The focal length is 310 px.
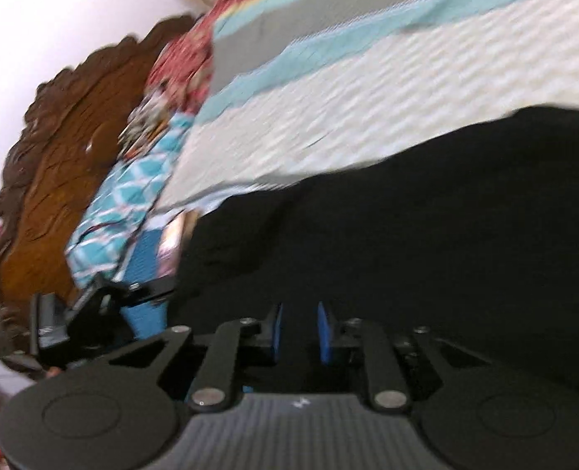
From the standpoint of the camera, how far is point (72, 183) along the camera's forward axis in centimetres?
89.9

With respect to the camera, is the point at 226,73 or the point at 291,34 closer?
the point at 291,34

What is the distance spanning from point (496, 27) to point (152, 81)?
1.128m

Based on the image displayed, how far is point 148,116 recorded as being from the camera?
0.838 metres

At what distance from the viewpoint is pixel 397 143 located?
0.297 metres

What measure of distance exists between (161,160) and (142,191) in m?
0.104

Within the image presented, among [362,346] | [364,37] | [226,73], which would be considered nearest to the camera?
[362,346]

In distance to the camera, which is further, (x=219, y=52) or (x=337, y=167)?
(x=219, y=52)

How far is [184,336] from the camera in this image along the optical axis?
82mm

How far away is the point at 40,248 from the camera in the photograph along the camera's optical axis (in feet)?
2.667

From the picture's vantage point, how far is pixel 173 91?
0.865 meters

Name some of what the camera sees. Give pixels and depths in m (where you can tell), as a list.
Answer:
- pants (431, 226)
- carved wooden headboard (66, 135): 0.884 m

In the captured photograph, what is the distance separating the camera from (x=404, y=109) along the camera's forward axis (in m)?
0.314

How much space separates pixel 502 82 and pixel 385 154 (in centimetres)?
15.4

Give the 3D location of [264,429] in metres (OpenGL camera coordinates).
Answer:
(-0.005, -0.035, -0.048)

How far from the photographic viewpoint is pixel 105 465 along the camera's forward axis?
33 mm

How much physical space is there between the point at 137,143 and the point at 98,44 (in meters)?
0.709

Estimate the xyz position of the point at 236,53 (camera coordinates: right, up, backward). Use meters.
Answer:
(-0.150, 0.496, -0.737)
